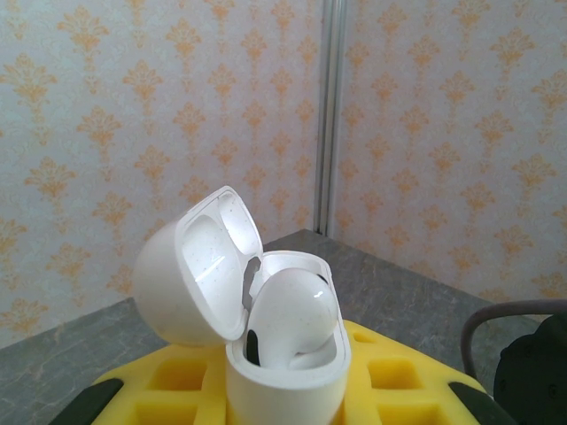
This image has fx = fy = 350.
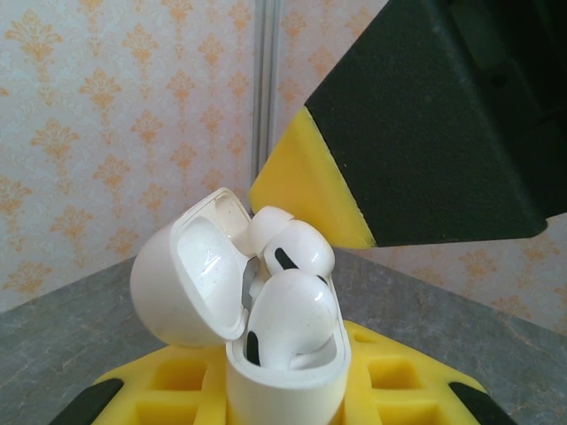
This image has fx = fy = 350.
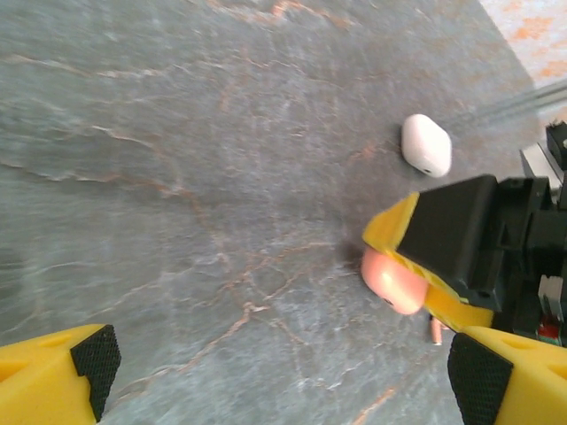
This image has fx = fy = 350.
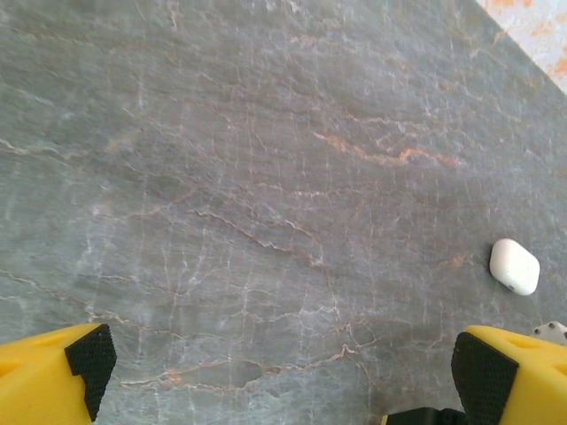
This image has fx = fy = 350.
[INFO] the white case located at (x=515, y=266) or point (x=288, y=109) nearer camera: point (x=288, y=109)
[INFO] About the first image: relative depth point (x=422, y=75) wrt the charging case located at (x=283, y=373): 594 millimetres
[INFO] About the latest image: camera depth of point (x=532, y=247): 395 millimetres
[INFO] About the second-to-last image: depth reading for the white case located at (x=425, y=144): 280 millimetres
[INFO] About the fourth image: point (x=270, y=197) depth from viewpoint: 253 millimetres
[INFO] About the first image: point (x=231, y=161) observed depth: 669 millimetres
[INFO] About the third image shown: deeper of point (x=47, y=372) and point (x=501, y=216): point (x=501, y=216)
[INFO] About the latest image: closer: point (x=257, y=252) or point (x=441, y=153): point (x=257, y=252)
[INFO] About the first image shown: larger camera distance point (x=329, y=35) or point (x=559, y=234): point (x=329, y=35)
